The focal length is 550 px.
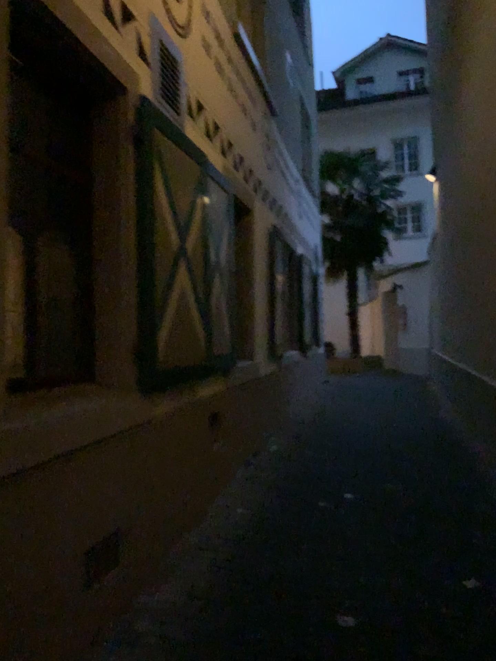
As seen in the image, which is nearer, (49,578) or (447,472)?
(49,578)

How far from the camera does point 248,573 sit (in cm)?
288

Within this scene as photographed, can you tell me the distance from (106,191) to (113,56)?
2.04 ft

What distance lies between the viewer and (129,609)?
2.58m

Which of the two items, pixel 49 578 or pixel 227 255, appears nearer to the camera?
pixel 49 578

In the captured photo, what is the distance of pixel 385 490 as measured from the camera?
13.8 ft

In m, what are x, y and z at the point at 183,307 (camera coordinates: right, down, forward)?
(-0.38, -0.10, 3.30)

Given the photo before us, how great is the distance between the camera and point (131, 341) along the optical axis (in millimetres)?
2779

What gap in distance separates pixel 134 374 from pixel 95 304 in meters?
0.40

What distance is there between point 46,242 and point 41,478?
3.55ft

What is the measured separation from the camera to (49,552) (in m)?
2.00

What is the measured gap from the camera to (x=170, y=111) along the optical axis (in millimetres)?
3219

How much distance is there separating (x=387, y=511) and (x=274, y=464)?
1323 mm

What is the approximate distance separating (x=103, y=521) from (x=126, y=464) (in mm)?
314

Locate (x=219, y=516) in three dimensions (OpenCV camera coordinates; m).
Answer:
(-0.18, 1.28, 3.66)

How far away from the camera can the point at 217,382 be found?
4.22 metres

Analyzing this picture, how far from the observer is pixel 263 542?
3.27m

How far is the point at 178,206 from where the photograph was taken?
3.26 meters

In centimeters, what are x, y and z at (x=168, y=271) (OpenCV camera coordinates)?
(-44, -29, 308)

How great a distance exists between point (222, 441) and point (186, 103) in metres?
2.53
